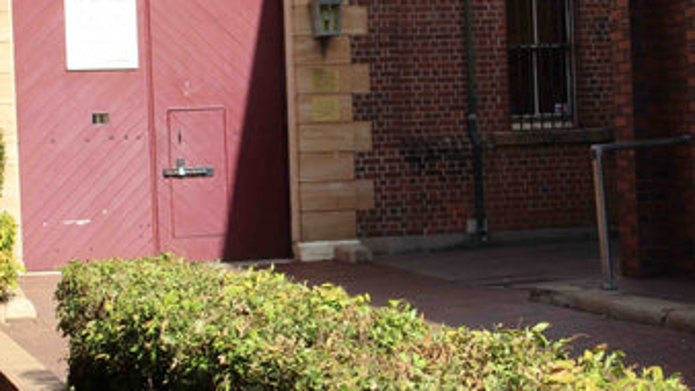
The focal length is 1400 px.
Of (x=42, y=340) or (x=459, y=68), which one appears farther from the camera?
(x=459, y=68)

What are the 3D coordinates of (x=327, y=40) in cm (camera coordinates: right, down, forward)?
(-23, -185, 1665)

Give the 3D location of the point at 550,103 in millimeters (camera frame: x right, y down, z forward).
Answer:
(2619, -1183, 18024)

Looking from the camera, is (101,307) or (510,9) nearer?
(101,307)

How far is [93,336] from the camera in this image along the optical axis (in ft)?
21.1

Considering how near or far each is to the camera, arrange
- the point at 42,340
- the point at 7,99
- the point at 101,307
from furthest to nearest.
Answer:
the point at 7,99 > the point at 42,340 > the point at 101,307

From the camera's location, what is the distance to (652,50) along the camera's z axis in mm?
12603

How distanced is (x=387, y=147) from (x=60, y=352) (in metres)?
7.42

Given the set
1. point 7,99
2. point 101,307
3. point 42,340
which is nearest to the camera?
point 101,307

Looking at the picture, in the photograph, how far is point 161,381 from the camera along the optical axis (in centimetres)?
545

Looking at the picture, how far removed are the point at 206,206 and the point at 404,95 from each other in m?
2.79

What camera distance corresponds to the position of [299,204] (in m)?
16.7

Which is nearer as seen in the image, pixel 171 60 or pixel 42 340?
pixel 42 340

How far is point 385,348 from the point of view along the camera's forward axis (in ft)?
15.3

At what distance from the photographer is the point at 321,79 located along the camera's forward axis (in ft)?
54.6

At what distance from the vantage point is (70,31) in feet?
52.6

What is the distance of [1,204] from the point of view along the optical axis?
611 inches

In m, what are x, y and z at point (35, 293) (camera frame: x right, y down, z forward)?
(-3.17, 0.99, 14.29)

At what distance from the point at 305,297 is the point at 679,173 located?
24.5 feet

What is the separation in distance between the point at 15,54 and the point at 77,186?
65.1 inches

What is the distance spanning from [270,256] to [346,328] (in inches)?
475

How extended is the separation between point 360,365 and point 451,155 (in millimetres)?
13343

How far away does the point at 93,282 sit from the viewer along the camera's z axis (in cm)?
706
